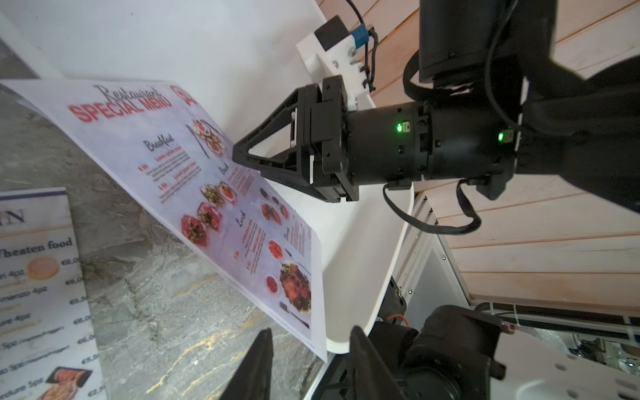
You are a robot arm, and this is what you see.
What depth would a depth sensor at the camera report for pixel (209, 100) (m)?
0.227 meters
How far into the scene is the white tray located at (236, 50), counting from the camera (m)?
0.258 meters
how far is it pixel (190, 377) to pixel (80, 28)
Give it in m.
0.266 meters
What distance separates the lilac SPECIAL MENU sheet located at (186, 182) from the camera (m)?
0.145 meters
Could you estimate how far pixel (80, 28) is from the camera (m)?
0.169 meters
